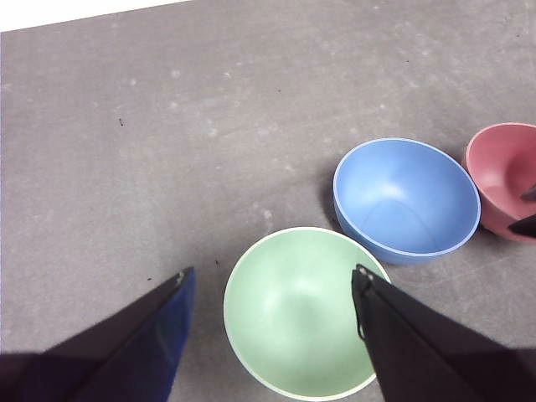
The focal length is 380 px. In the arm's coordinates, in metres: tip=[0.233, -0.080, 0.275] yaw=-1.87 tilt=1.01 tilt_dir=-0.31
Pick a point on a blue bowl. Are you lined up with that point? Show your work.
Blue bowl: pixel (408, 200)
Spot straight below the gripper: (272, 392)
Offset right in the image ≈ 0.164 m
Offset up in the image ≈ 0.218 m
Image right, in the arm's axes = (cos(yaw), sin(yaw)) = (cos(-1.87), sin(-1.87)) = (-0.295, -0.956)
Image up, in the arm's axes = (-sin(yaw), cos(yaw)) = (0.956, -0.295)
Move = offset right · image right + offset up · image up = 0.164 · (-0.295, -0.956) + 0.218 · (0.956, -0.295) = (0.160, -0.221) m
Goal = tip + move = (0.233, -0.080) + (0.160, -0.221) = (0.393, -0.301) m
Distance to move = √(0.160² + (-0.221)²) = 0.273 m
Lined up (within 0.02 m)? 0.273 ≥ 0.02, so no
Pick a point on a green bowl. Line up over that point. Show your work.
Green bowl: pixel (301, 312)
Spot straight below the gripper: (272, 392)
Offset right in the image ≈ 0.029 m
Offset up in the image ≈ 0.083 m
Image right, in the arm's axes = (cos(yaw), sin(yaw)) = (cos(-1.87), sin(-1.87)) = (-0.295, -0.956)
Image up, in the arm's axes = (-sin(yaw), cos(yaw)) = (0.956, -0.295)
Move = offset right · image right + offset up · image up = 0.029 · (-0.295, -0.956) + 0.083 · (0.956, -0.295) = (0.071, -0.052) m
Goal = tip + move = (0.233, -0.080) + (0.071, -0.052) = (0.304, -0.132) m
Distance to move = √(0.071² + (-0.052)²) = 0.088 m
Lined up before moving (within 0.02 m)? 0.088 ≥ 0.02, so no
